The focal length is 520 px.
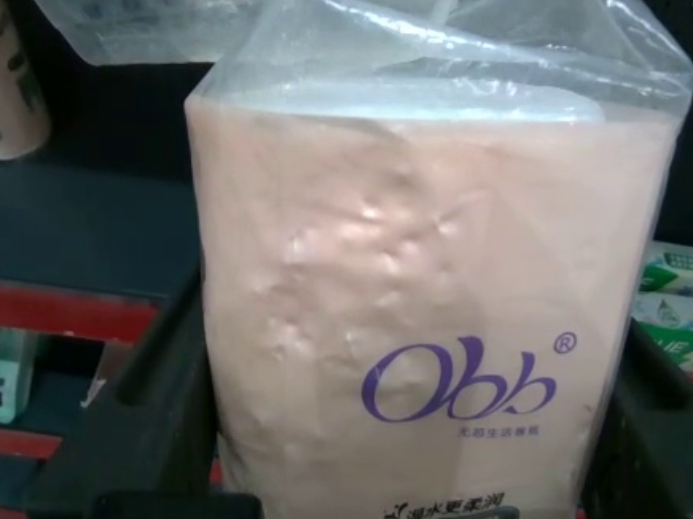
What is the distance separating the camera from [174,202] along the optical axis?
0.483m

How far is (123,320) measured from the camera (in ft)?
1.398

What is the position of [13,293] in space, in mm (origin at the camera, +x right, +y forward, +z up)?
(-271, 421, -28)

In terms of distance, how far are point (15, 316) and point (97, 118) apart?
21.8 cm

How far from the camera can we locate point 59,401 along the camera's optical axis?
0.795m

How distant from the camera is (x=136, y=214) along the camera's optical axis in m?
0.473

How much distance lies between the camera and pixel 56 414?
2.570ft

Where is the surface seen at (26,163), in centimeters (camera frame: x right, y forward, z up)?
(-30.7, 49.8, 9.2)

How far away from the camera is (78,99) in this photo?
0.544m

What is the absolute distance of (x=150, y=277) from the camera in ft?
1.429

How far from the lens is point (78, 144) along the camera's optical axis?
0.514 m

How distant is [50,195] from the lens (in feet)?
1.567

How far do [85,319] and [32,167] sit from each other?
0.175 meters

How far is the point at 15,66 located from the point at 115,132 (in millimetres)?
100

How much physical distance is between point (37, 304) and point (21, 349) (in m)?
0.440

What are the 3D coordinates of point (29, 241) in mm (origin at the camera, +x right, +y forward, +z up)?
(-273, 447, 16)

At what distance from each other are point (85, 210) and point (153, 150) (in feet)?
0.296
